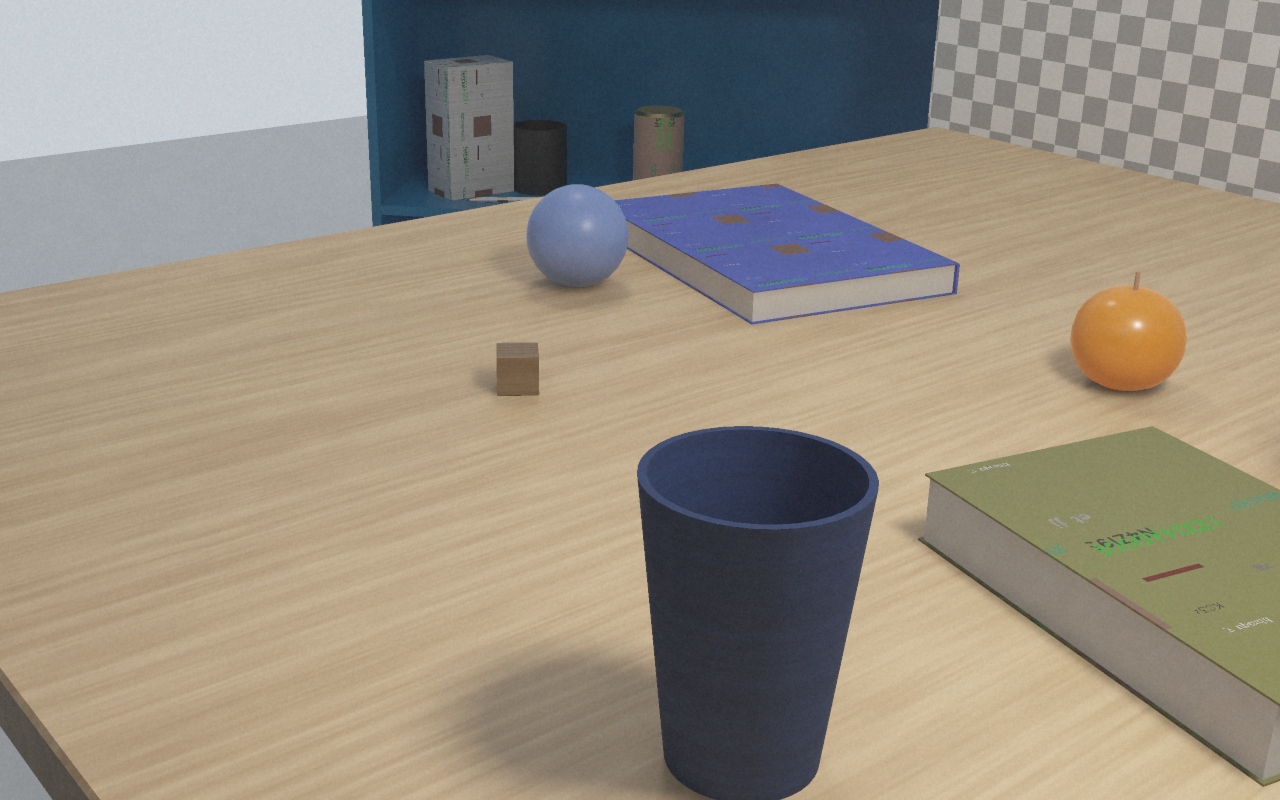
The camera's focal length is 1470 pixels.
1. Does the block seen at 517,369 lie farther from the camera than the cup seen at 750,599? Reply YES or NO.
YES.
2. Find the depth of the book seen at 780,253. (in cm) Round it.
98 centimetres.
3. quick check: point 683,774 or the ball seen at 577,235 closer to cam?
Point 683,774.
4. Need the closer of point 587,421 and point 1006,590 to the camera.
Point 1006,590.
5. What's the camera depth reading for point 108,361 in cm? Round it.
83 centimetres.
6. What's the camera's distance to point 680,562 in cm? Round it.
44 centimetres.
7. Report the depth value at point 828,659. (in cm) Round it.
46 centimetres.
